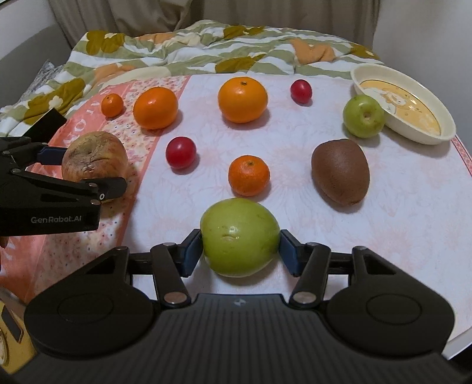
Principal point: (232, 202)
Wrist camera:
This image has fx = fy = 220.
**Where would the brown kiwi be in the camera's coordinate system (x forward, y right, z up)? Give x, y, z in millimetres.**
(171, 85, 12)

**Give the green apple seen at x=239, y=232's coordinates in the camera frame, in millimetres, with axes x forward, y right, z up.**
(117, 1, -28)

